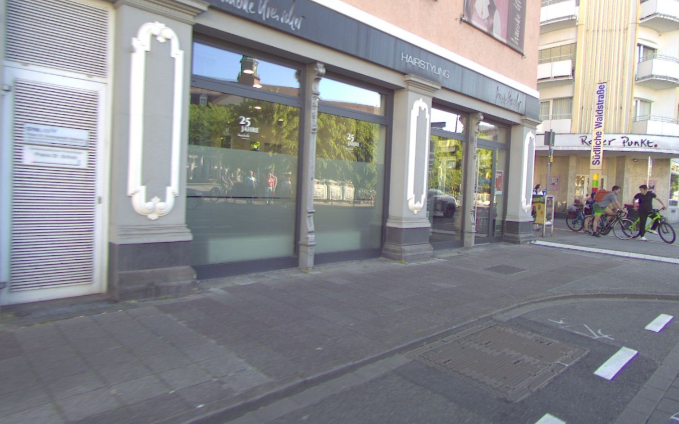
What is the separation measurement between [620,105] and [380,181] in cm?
2223

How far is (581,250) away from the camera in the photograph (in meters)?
10.7

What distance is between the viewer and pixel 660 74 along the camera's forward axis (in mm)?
23503

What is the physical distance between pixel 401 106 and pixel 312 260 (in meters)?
3.28

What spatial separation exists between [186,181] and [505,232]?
29.2ft

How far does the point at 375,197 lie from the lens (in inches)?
334

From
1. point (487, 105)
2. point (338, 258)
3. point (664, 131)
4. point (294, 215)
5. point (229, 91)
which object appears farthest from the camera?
point (664, 131)

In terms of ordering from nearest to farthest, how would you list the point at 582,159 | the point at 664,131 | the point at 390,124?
the point at 390,124 → the point at 664,131 → the point at 582,159

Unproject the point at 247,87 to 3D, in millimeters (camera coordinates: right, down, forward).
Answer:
(-1233, -1604, 5906)

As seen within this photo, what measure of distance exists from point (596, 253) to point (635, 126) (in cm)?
1817

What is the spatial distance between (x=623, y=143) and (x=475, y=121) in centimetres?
1659

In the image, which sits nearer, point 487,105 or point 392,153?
point 392,153

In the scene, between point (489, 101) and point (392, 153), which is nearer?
point (392, 153)

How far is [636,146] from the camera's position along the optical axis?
22.4m

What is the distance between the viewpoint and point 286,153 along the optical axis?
652cm

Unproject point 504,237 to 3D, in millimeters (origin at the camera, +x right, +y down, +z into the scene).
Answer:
(4293, 649, 11805)

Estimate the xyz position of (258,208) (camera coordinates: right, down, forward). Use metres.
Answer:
(-1.16, -0.05, 6.37)

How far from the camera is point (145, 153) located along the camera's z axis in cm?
2421

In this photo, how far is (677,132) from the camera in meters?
22.6

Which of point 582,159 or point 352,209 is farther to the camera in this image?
point 582,159

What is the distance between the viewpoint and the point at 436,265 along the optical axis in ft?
25.2

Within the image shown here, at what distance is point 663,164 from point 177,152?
1034 inches

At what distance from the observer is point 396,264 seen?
749cm
